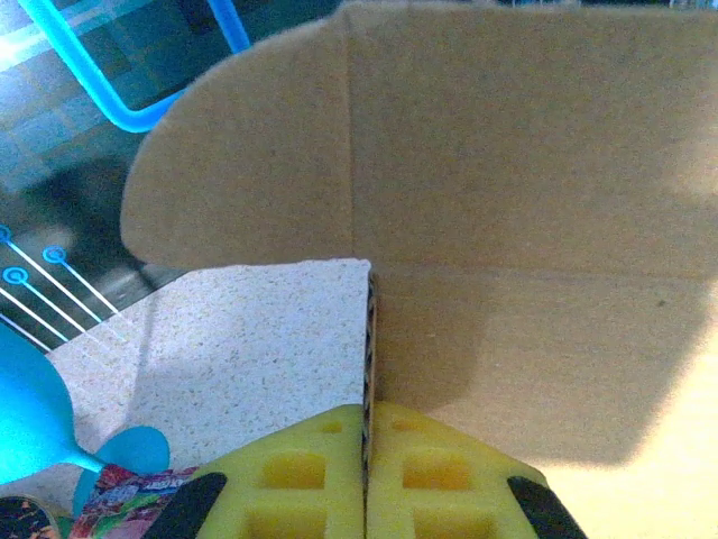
Query: Camera distance of the point at [316, 96]?
a: 62 mm b: 114 mm
Result: a
Query: Which is further off, the point at [329, 101] or the point at [653, 446]?
a: the point at [329, 101] b: the point at [653, 446]
Result: b
Query: Give me the range from the camera to the point at [559, 121].
a: 61 mm b: 120 mm
Result: a
Query: Depth to the point at [367, 112], please.
a: 138 mm b: 29 mm c: 63 mm
Result: c
Query: Please tell me the depth of the point at [422, 113] as seen from the camera.
a: 272 mm b: 30 mm c: 130 mm d: 62 mm
Result: d
Query: Estimate how far the point at [422, 113] lies from the point at [329, 101] in the physical scene. (in millimeters)
Result: 13 mm
Query: How far is the point at [489, 517] from where the picture was taken?
a: 55 mm b: 113 mm c: 79 mm
Result: a
